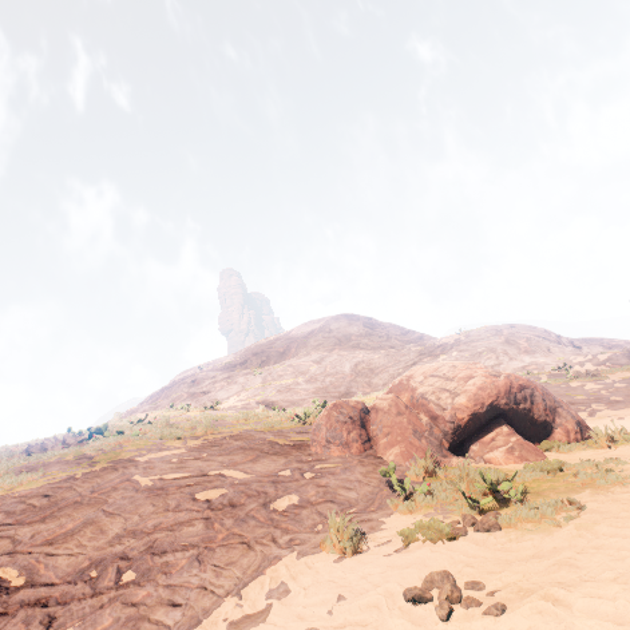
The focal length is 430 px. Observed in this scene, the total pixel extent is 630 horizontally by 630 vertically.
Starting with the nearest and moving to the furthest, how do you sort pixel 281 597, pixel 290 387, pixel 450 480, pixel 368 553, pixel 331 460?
1. pixel 281 597
2. pixel 368 553
3. pixel 450 480
4. pixel 331 460
5. pixel 290 387

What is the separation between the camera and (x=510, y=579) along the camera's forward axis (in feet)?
11.4

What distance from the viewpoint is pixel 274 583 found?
4672 mm

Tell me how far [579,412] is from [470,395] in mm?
5411

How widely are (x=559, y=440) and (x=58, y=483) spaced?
8855 mm

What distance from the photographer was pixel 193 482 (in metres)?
7.16

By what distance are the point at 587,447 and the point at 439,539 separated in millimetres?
4283

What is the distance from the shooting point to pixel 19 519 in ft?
20.5

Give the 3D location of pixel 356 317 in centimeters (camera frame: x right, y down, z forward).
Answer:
(505, 42, 4940)

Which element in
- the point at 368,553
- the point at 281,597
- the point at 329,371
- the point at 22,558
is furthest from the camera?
the point at 329,371

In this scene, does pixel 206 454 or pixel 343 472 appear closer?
pixel 343 472

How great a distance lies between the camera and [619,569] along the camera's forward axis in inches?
119

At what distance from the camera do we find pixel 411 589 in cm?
359

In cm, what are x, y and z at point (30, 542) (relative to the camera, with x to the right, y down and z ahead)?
(-336, 272, 566)

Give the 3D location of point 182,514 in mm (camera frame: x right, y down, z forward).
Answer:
(-1732, 2683, 6128)

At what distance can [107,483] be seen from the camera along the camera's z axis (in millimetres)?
7254

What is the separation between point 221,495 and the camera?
659cm

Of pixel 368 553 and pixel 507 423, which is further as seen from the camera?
pixel 507 423

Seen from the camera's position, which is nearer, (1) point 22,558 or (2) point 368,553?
(2) point 368,553

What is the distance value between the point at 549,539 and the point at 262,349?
4242 centimetres

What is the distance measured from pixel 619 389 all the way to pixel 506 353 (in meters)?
12.3

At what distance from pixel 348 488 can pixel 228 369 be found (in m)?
36.0

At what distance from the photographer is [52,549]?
217 inches
